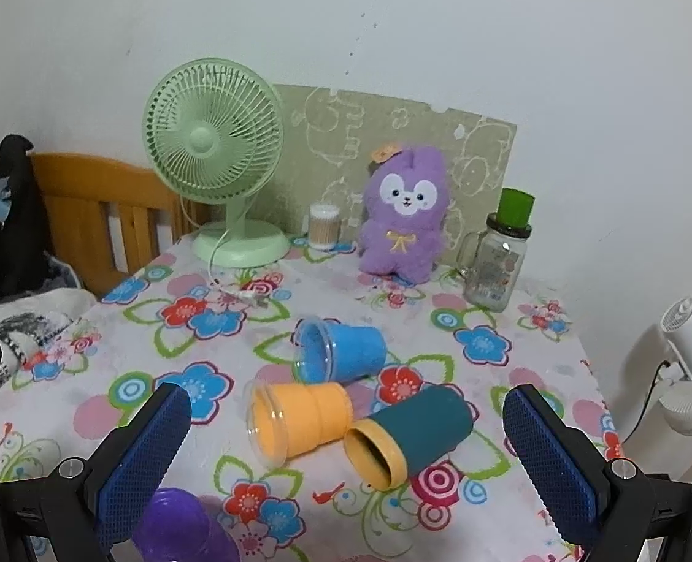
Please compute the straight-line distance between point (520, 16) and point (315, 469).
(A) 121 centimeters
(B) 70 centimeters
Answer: (B) 70 centimeters
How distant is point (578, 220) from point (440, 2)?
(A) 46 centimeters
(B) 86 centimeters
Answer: (A) 46 centimeters
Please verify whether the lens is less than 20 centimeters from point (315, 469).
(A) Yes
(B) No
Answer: (B) No
